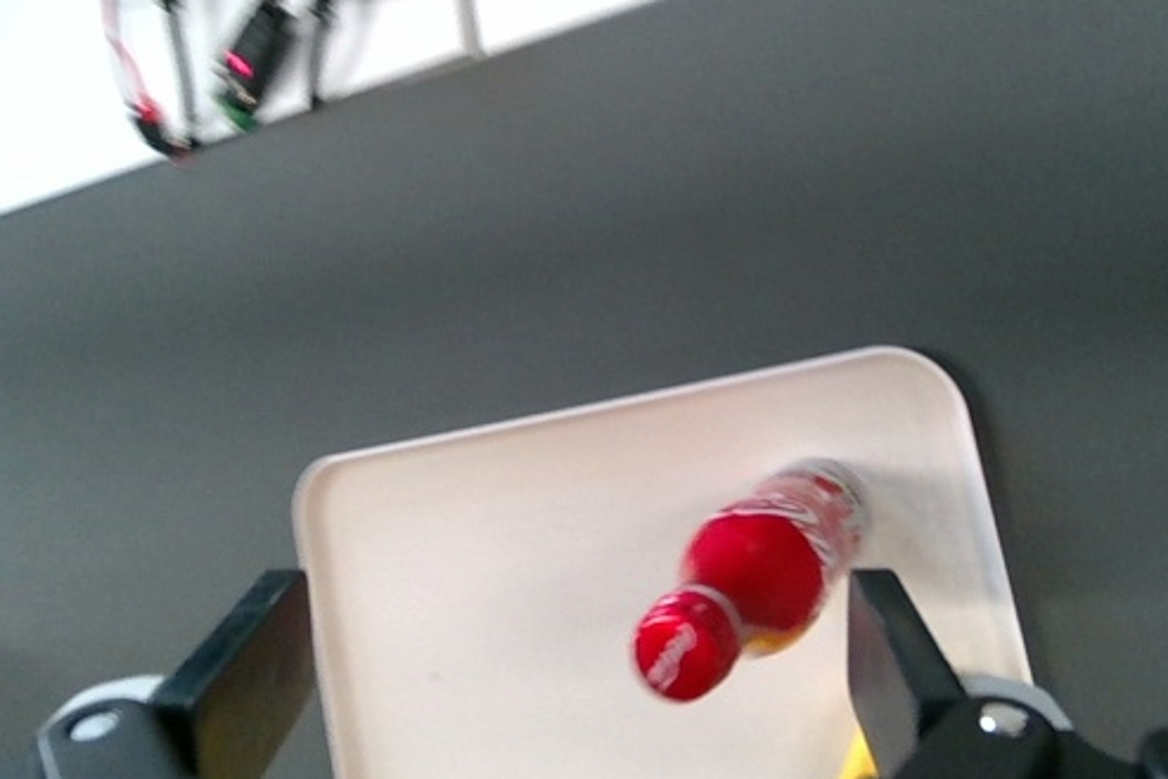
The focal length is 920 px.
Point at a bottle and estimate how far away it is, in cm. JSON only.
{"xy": [761, 567], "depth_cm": 29.6}
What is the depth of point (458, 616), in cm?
49.4
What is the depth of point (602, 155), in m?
0.47
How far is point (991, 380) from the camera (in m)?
0.40
